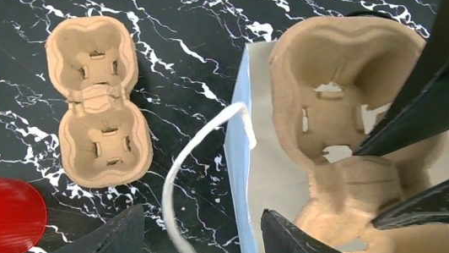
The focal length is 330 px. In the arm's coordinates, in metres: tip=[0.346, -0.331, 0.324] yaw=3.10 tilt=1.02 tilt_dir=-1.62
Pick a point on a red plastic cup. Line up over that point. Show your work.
Red plastic cup: at (6, 209)
Spot straight below the gripper: (203, 223)
Error right in the picture ≈ -0.220 m
Error up in the picture ≈ 0.011 m
Picture right, in the arm's axes = (cos(yaw), sin(yaw)) = (cos(3.10), sin(3.10)) = (-0.999, 0.042)
Picture up, in the arm's axes = (-sin(yaw), cos(yaw)) = (-0.042, -0.999)
Move = error right · picture right + error up · picture up = -0.220 · (-0.999, 0.042) + 0.011 · (-0.042, -0.999) = (0.219, -0.020) m
Target = tip + move = (0.346, -0.331) + (0.219, -0.020) = (0.565, -0.351) m
Distance to move = √(0.219² + (-0.020)²) = 0.220 m
Already lined up (within 0.02 m)? 0.220 ≥ 0.02, so no
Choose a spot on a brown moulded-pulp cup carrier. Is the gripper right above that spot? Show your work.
Brown moulded-pulp cup carrier: at (105, 140)
Spot straight below the gripper: (203, 223)
Error right in the picture ≈ -0.133 m
Error up in the picture ≈ 0.107 m
Picture right, in the arm's axes = (cos(yaw), sin(yaw)) = (cos(3.10), sin(3.10)) = (-0.999, 0.042)
Picture up, in the arm's axes = (-sin(yaw), cos(yaw)) = (-0.042, -0.999)
Move = error right · picture right + error up · picture up = -0.133 · (-0.999, 0.042) + 0.107 · (-0.042, -0.999) = (0.128, -0.112) m
Target = tip + move = (0.346, -0.331) + (0.128, -0.112) = (0.474, -0.443) m
Distance to move = √(0.128² + (-0.112)²) = 0.170 m
Lined up (within 0.02 m)? 0.170 ≥ 0.02, so no
